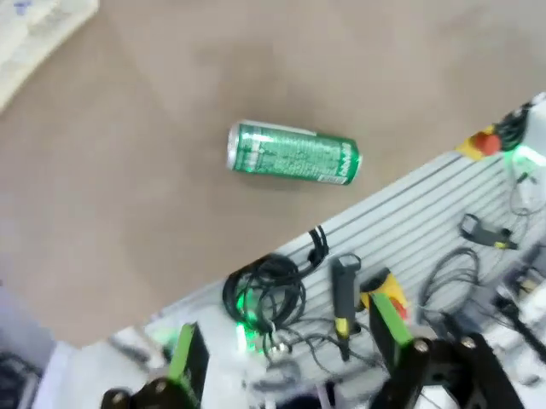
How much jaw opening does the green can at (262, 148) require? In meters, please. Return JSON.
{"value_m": 0.047}
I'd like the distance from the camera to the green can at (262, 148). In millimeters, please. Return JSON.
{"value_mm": 277}
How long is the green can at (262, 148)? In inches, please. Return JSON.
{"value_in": 5.3}
